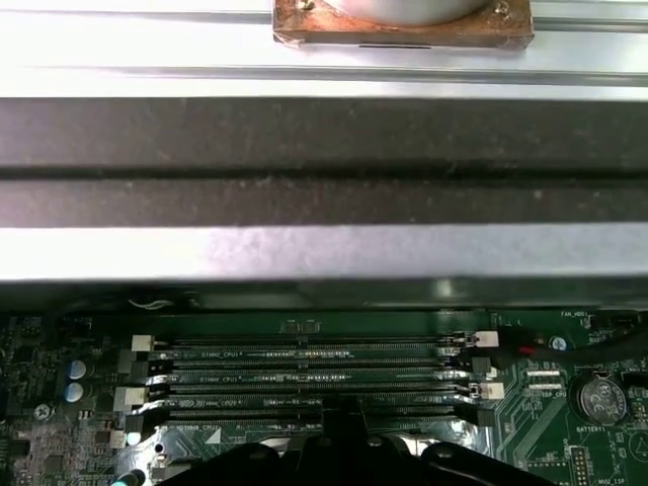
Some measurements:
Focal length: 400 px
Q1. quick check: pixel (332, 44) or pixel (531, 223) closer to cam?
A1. Pixel (531, 223).

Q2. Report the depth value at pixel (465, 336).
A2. Roughly 17.3 centimeters.

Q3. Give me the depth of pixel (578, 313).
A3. Roughly 17.8 centimeters.

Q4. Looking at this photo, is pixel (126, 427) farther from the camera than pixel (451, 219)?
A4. Yes.

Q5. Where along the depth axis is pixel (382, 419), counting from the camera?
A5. Roughly 17.1 centimeters.

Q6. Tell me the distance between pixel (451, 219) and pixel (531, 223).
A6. Roughly 0.8 centimeters.

